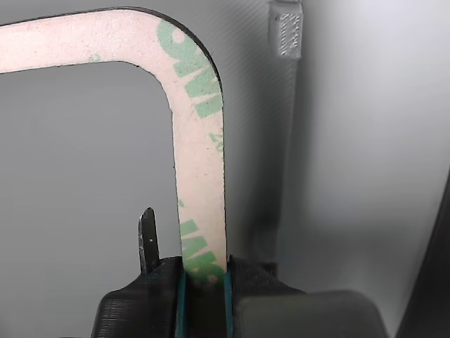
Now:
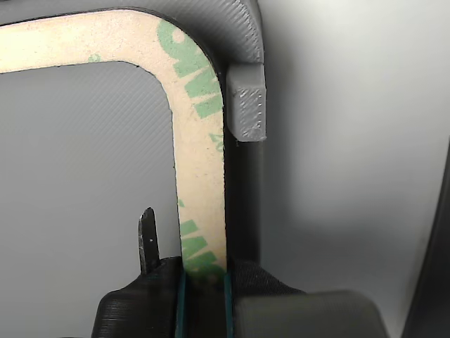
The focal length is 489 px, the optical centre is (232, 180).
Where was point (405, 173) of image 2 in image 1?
[421, 132]
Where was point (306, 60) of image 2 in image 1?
[337, 19]
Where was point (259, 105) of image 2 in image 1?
[297, 28]
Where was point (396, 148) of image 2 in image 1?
[413, 106]
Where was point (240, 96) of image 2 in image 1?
[281, 18]
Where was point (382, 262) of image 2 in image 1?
[396, 217]
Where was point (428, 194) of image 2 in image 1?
[442, 155]
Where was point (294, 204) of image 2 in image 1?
[318, 151]
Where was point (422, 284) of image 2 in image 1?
[433, 245]
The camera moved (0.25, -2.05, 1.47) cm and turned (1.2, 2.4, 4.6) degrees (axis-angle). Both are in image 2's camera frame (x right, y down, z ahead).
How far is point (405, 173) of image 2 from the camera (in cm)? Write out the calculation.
Match in image 1: (421, 132)
Lens distortion: too large to triangulate
Depth by eye ~ 18.6 cm
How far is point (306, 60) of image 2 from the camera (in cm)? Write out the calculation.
Match in image 1: (337, 19)
Lens distortion: too large to triangulate
Depth by eye ~ 16.6 cm
